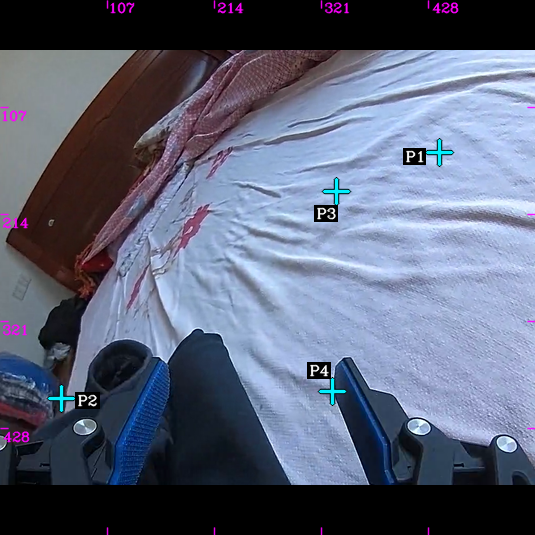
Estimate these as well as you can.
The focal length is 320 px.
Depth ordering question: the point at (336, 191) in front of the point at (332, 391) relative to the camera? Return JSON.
{"answer": false}
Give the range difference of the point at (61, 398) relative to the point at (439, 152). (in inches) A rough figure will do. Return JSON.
{"answer_in": 34}
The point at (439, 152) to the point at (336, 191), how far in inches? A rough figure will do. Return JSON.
{"answer_in": 4}
